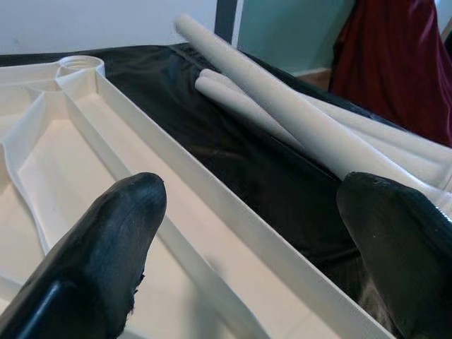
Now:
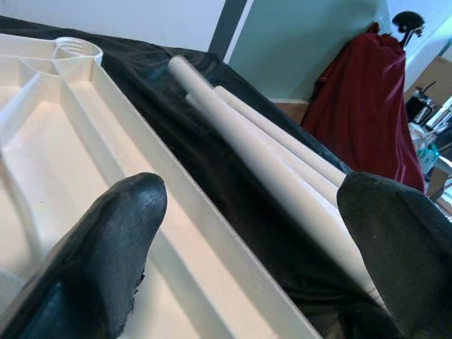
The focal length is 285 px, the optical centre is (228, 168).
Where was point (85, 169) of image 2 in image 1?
[97, 173]
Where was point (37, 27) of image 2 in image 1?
[44, 57]
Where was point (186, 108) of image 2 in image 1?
[196, 97]
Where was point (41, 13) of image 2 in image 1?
[47, 44]
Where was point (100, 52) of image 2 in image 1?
[101, 63]
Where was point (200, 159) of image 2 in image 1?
[215, 143]
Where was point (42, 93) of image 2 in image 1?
[50, 112]
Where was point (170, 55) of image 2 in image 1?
[176, 51]
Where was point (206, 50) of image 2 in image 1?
hidden
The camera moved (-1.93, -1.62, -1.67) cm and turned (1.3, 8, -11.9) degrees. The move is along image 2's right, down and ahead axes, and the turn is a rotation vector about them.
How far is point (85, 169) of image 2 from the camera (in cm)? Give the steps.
Match in image 1: (97, 173)
Lens distortion: small
With the camera's turn undone = (97, 173) rotated by (-1.3, -8, 11.9) degrees = (47, 146)
Parallax in x = 47 − 85 = -38 px
Pixels from centre = 47 − 228 = -181 px
Depth = (focal length × move right − pixels from centre × move ahead) / parallax = (285 × (-1.93) − (-181) × (-1.67)) / (-38) = (-550.05 − 302.27) / (-38) = -852.32 / (-38) = 22.4 cm
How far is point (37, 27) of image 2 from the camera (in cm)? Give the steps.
Match in image 1: (44, 57)
Lens distortion: small
With the camera's turn undone = (44, 57) rotated by (-1.3, -8, 11.9) degrees = (15, 10)
Parallax in x = 15 − 37 = -22 px
Pixels from centre = 15 − 228 = -213 px
Depth = (focal length × move right − pixels from centre × move ahead) / parallax = (285 × (-1.93) − (-213) × (-1.67)) / (-22) = (-550.05 − 355.71) / (-22) = -905.76 / (-22) = 41.2 cm
